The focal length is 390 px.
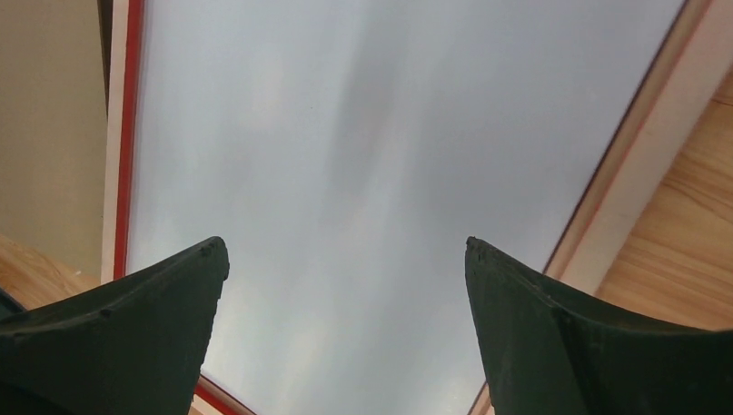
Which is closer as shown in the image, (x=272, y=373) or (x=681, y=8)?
(x=681, y=8)

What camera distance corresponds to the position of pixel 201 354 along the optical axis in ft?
0.41

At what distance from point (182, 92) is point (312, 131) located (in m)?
0.11

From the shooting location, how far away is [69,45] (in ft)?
0.95

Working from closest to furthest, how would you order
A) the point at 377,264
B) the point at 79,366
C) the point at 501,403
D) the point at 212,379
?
the point at 79,366, the point at 501,403, the point at 377,264, the point at 212,379

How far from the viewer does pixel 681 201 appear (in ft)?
0.57

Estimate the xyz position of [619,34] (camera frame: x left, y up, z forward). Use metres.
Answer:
(-0.110, 0.075, 0.169)

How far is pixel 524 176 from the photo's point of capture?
0.20 metres

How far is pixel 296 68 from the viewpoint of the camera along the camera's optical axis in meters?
0.23

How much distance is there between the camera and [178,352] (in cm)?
11.0

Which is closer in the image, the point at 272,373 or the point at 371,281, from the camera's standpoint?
the point at 371,281

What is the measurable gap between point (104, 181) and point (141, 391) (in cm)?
30.7

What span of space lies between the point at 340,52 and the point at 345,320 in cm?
17.0

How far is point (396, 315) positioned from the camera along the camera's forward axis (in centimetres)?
24.7

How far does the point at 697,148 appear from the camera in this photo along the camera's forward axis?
6.64 inches

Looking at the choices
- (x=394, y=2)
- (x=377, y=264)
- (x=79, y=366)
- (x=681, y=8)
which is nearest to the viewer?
(x=79, y=366)

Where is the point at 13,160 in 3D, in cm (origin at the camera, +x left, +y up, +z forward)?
(33.8, 4.5, 36.0)

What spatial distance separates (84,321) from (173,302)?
0.03m

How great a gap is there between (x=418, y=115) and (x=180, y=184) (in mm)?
193

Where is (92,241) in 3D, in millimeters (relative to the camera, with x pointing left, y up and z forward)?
(264, -32, 366)

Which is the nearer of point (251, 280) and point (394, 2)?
point (394, 2)

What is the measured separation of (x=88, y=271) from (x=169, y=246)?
0.458 ft

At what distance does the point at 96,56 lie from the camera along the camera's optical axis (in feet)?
0.94
